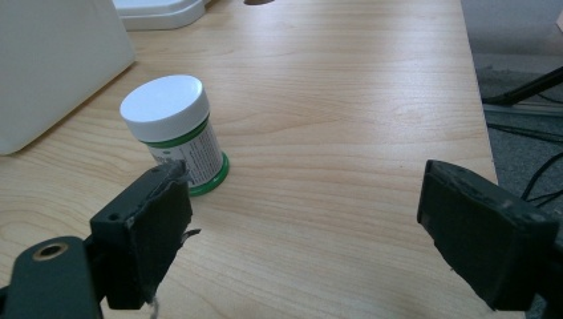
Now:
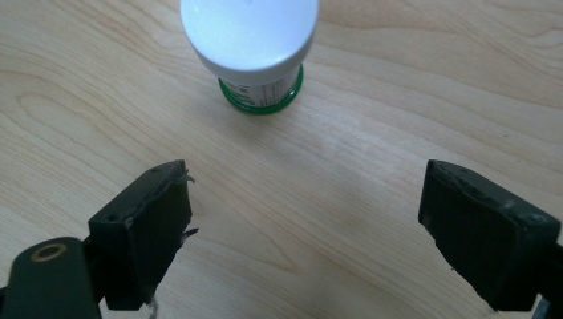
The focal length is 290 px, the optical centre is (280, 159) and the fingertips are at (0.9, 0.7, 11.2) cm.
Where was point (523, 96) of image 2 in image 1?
[402, 141]
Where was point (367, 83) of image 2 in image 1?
[279, 159]
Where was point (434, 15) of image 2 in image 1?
[319, 116]
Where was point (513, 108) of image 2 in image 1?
[398, 149]
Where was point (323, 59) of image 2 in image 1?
[243, 153]
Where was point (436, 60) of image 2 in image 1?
[327, 136]
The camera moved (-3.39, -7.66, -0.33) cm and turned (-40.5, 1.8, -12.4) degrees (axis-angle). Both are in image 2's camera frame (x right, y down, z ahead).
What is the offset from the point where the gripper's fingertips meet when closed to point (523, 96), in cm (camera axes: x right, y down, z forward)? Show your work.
Match in image 1: (402, 141)
Lens distortion: small
Corrected for the turn = (402, 141) rotated by (40.5, -1.8, 12.4) degrees = (458, -74)
Parallax in y = -74 - 96 = -170 px
Pixels from centre = -74 - 159 = -233 px
Depth = (focal length * move down - pixels from centre * move ahead) / parallax = (290 * (-7.66) - (-233) * (-0.33)) / (-170) = (-2221.4 - 76.89) / (-170) = -2298.29 / (-170) = 13.5 cm
Right of the camera = (x - centre x) * depth / focal length = (523 - 280) * 13.5 / 290 = 11.3 cm
Down from the camera = (y - centre y) * depth / focal length = (96 - 159) * 13.5 / 290 = -2.9 cm
Offset = (right, down, depth) - fingertips = (11.3, -2.9, 13.5) - (0.9, 0.7, 11.2) = (10.4, -3.6, 2.3) cm
Would the fingertips close on that exact spot? no
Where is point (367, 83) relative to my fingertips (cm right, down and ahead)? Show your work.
Match in image 1: (279, 159)
Lens distortion: small
Corrected for the turn = (279, 159) rotated by (40.5, -1.8, 12.4) degrees = (296, -88)
Parallax in y = -88 - 83 = -171 px
Pixels from centre = -88 - 159 = -247 px
Depth = (focal length * move down - pixels from centre * move ahead) / parallax = (290 * (-7.66) - (-247) * (-0.33)) / (-171) = (-2221.4 - 81.51) / (-171) = -2302.91 / (-171) = 13.5 cm
Right of the camera = (x - centre x) * depth / focal length = (367 - 280) * 13.5 / 290 = 4.0 cm
Down from the camera = (y - centre y) * depth / focal length = (83 - 159) * 13.5 / 290 = -3.5 cm
Offset = (right, down, depth) - fingertips = (4.0, -3.5, 13.5) - (0.9, 0.7, 11.2) = (3.1, -4.2, 2.3) cm
Would the fingertips close on that exact spot? no
